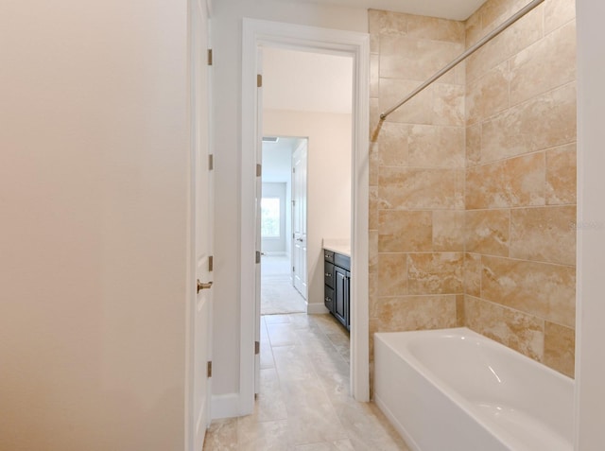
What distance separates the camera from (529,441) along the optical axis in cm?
145

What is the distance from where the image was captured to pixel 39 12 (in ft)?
3.18

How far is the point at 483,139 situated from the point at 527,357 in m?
1.31

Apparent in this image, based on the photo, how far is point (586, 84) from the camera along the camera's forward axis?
26.4 inches

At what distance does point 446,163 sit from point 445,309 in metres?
1.01

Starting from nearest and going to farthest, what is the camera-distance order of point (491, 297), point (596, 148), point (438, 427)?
point (596, 148) < point (438, 427) < point (491, 297)

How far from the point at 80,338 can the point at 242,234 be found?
3.31ft

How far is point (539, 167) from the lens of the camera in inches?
65.1

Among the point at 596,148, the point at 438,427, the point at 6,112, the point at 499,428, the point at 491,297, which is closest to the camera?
the point at 596,148

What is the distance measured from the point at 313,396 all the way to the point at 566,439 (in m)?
1.35

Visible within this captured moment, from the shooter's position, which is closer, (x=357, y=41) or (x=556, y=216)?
(x=556, y=216)

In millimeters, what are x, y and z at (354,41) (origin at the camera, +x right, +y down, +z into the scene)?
(335, -1177, 2016)

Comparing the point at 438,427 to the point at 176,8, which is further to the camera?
the point at 438,427

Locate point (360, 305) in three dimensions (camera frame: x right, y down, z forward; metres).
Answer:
(0.38, 0.53, 2.07)

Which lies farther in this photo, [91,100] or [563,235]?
[563,235]

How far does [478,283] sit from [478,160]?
2.64ft

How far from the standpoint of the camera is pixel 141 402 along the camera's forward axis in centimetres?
103

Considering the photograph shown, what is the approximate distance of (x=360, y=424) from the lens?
184 centimetres

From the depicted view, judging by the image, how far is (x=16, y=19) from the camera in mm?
960

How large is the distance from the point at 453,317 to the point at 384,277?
0.59 meters

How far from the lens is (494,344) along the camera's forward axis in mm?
1926

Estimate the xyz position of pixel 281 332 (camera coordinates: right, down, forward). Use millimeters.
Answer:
(-228, 1146, 3387)

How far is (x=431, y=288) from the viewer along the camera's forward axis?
85.0 inches
